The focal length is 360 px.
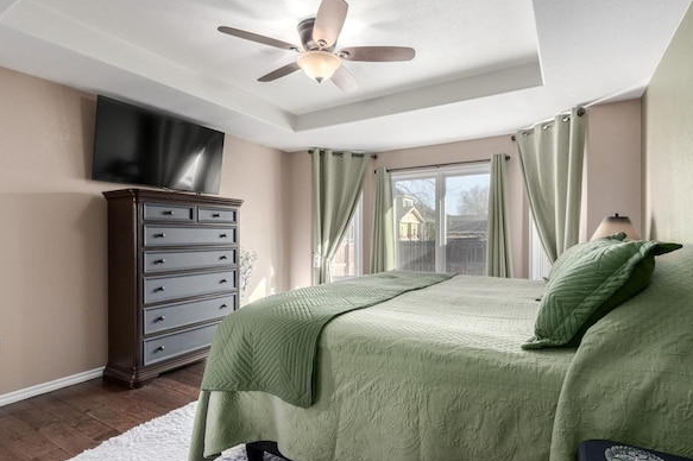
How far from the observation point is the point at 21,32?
2.21 metres

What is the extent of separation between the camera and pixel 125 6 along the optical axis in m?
2.29

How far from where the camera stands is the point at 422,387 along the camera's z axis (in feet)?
3.93

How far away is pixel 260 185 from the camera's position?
4906 mm

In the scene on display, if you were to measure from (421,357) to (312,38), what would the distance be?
2.06m

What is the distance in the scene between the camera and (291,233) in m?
5.42

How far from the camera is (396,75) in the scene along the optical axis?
3186mm

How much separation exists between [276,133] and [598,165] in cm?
332

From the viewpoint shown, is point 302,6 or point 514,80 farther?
point 514,80

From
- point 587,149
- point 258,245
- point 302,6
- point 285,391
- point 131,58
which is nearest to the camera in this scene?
point 285,391

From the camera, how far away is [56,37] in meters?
2.34

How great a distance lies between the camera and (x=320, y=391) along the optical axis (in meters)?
1.40

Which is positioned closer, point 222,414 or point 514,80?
point 222,414

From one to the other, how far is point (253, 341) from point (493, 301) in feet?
4.31

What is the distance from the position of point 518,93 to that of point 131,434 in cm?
368

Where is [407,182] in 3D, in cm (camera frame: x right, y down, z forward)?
(85, -67, 502)

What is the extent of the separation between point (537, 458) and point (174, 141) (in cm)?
376

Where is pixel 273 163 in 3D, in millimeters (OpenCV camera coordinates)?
(-1008, -938, 5110)

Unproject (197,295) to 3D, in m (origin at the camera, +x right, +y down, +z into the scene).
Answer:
(-1.37, 0.60, 3.39)

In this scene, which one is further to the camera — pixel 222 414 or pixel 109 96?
pixel 109 96

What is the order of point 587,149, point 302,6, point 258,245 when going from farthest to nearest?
point 258,245 → point 587,149 → point 302,6

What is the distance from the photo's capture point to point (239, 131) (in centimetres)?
426

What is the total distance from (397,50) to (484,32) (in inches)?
28.4
